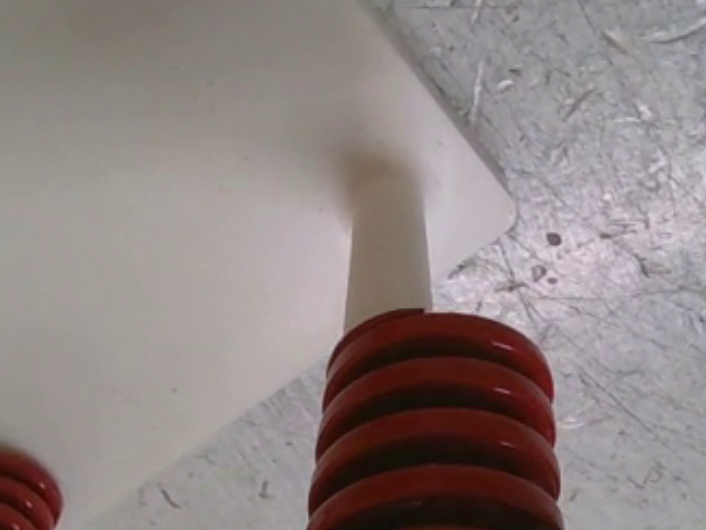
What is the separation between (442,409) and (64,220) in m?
0.111

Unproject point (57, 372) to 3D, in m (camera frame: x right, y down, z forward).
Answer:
(-0.065, 0.024, 0.194)

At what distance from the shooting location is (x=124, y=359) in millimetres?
191

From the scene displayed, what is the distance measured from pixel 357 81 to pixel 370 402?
8.1cm

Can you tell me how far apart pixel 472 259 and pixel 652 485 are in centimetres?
8.5

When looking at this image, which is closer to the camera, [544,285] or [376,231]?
[376,231]

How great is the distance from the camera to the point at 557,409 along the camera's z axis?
0.687ft

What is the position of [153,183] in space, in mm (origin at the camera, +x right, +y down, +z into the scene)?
(-39, -16, 174)

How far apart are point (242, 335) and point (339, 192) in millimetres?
40

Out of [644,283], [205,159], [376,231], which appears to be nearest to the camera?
[376,231]

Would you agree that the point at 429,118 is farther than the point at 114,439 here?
No

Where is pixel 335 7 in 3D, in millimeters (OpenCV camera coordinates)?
(-3, -47, 158)

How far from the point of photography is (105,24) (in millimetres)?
161

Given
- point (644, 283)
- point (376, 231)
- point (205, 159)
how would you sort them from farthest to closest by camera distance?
point (644, 283) > point (205, 159) > point (376, 231)

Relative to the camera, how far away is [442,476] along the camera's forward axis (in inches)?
3.45

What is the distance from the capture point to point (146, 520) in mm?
231

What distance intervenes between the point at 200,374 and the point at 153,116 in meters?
0.059

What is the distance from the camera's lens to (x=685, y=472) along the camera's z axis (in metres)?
0.217

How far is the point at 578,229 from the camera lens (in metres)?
0.188

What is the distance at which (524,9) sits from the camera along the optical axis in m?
0.168

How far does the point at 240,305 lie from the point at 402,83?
0.194 feet

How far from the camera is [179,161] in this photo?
17.2cm

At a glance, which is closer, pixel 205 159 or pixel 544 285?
pixel 205 159
